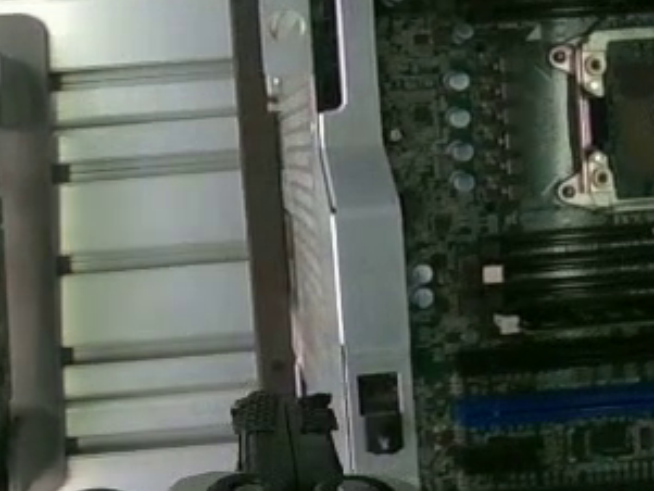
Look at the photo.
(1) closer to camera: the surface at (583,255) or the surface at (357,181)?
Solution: surface at (357,181)
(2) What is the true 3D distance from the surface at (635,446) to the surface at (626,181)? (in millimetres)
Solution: 112
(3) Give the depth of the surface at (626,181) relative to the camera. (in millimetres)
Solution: 367
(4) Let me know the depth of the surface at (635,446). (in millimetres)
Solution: 383
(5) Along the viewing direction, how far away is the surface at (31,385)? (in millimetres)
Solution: 363
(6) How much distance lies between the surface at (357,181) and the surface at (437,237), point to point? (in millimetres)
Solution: 157
